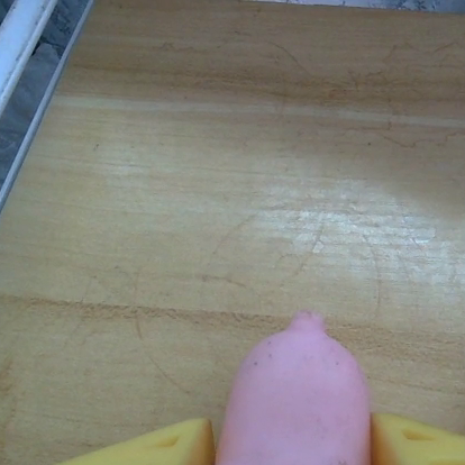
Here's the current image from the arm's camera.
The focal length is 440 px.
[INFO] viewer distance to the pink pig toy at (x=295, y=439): 0.078 m
